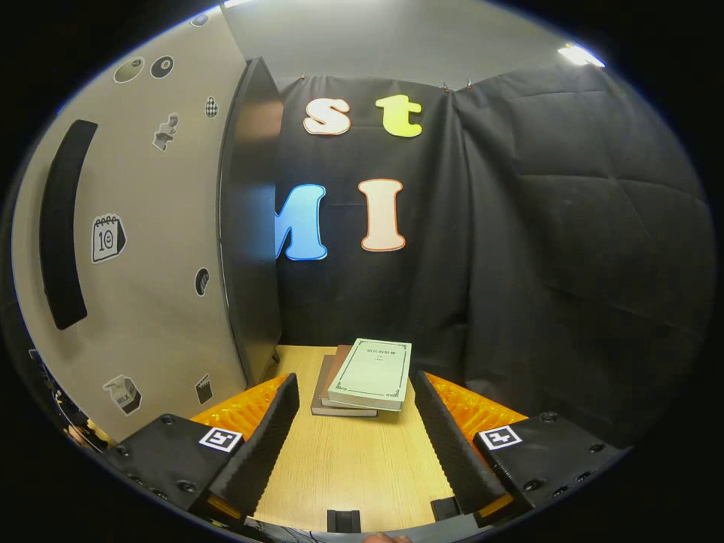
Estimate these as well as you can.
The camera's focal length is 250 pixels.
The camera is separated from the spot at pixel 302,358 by 28.4 inches.
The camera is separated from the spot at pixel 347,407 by 19.1 inches.
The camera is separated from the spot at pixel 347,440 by 16.1 inches.
